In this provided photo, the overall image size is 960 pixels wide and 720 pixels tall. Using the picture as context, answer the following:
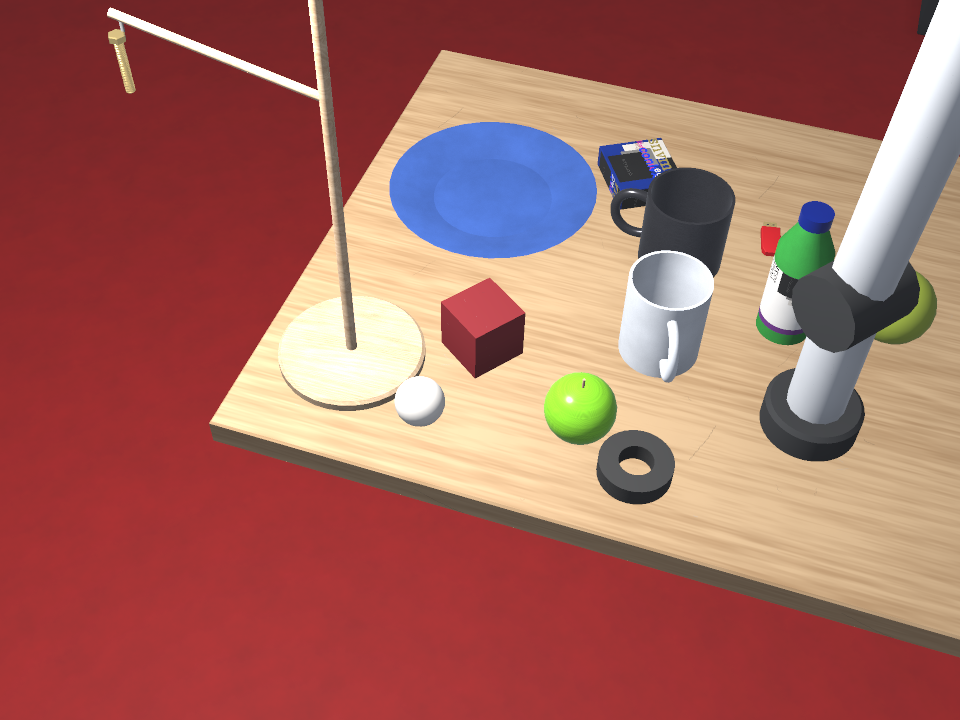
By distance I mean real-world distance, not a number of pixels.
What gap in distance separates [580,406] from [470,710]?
823mm

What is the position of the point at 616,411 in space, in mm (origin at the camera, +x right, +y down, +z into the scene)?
(123, 46, 1034)

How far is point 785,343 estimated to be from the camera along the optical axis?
1.136 meters

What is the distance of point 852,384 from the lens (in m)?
0.996

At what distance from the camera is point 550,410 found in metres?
1.025

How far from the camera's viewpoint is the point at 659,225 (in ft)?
3.755

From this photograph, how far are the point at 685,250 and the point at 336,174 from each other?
0.386 meters

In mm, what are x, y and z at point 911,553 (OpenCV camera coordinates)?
(369, 165, 982)

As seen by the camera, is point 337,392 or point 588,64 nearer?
point 337,392

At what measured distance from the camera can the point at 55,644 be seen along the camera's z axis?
1737 mm

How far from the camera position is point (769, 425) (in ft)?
3.433

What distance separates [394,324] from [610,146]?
0.351 m

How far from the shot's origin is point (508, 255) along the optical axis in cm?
118.9

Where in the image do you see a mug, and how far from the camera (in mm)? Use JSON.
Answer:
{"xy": [663, 327], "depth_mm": 1055}

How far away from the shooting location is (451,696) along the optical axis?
1.691 metres

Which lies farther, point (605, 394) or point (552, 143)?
point (552, 143)

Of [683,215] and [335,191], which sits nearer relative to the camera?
[335,191]

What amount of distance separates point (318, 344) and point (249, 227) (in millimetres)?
1304

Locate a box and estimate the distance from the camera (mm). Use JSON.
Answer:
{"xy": [633, 166], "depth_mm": 1273}
